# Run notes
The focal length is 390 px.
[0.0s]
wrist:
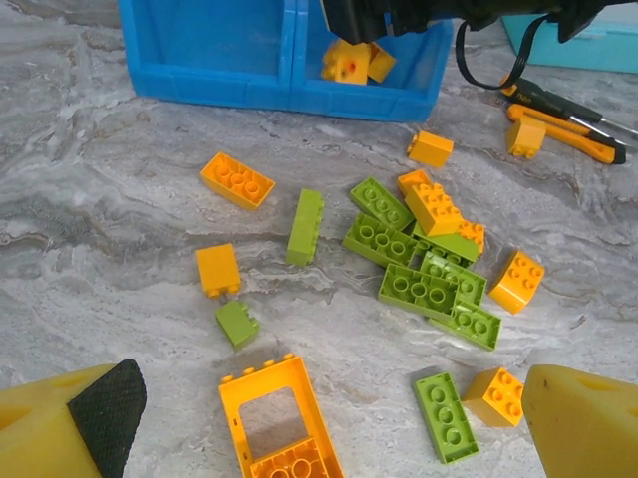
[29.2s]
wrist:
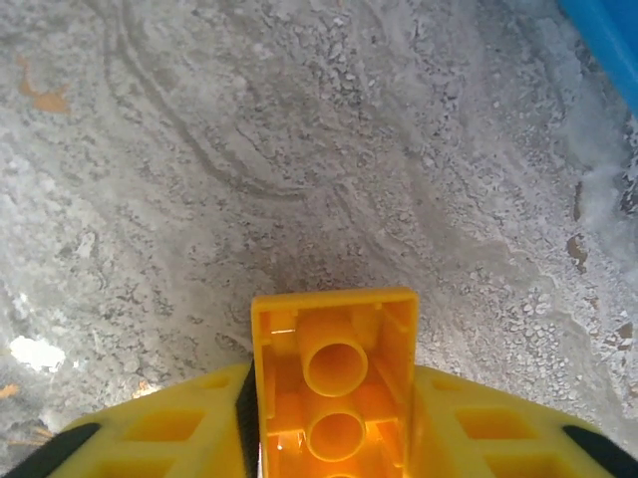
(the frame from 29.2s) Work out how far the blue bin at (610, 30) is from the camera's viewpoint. 6.9 cm
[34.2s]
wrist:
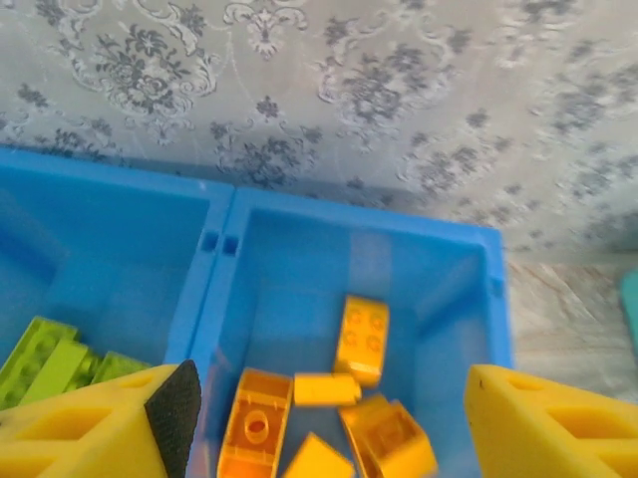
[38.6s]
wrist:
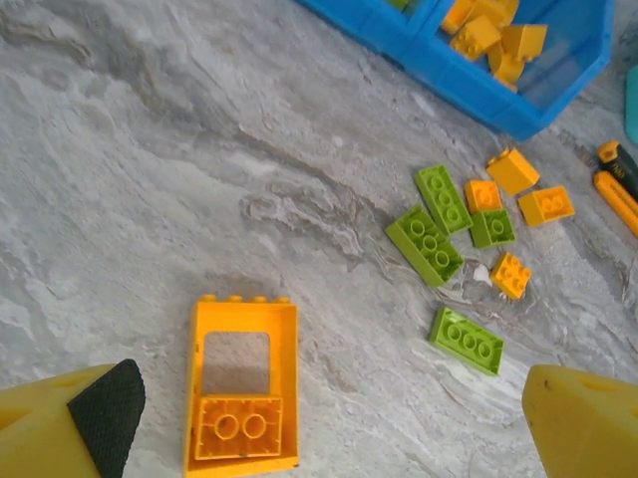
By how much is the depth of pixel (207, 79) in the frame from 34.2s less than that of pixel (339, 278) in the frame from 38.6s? 11.8 cm
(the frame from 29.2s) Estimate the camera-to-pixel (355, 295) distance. 7.5 cm
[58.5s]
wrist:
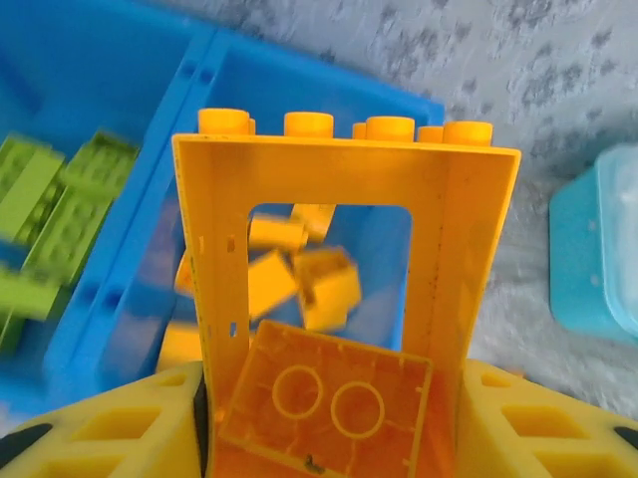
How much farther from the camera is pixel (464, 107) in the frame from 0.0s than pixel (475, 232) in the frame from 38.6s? 13.5 cm
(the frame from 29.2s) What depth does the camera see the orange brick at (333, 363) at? 7.9 cm
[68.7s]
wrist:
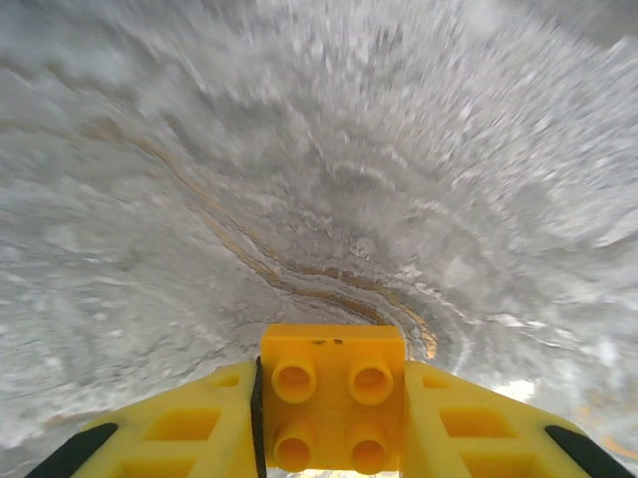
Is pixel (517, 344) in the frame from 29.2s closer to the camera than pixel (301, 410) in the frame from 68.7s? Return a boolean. False
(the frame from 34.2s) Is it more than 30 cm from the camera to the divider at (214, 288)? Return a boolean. False
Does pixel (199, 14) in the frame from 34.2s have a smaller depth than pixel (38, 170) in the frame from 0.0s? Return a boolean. True
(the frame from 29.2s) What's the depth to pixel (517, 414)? 6.6 cm
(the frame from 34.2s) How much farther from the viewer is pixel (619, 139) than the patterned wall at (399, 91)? 3.6 cm
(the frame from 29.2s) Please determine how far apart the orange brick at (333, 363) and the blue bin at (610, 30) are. 8.0 cm
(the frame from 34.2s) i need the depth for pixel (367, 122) 21.7 cm
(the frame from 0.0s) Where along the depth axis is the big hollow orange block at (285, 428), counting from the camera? 30.1 cm
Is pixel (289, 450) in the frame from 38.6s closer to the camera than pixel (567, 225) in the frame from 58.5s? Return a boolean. True
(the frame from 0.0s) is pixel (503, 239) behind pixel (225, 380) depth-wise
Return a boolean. True
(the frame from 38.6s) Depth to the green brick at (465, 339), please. 32.3 cm
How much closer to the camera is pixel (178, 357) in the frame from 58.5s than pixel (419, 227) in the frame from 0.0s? 10.2 cm
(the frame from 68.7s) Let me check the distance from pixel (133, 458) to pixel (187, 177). 7.6 cm
